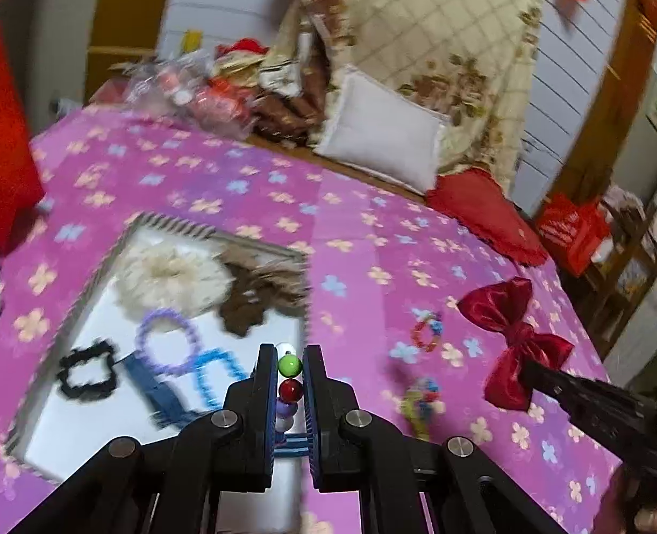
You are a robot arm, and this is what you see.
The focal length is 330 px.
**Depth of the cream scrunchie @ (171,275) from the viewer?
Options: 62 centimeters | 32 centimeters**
32 centimeters

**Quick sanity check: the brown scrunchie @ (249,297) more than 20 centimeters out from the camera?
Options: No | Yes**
Yes

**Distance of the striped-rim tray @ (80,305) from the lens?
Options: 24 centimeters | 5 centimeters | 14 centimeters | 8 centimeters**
24 centimeters

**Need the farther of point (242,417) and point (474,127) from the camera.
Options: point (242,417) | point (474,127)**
point (474,127)

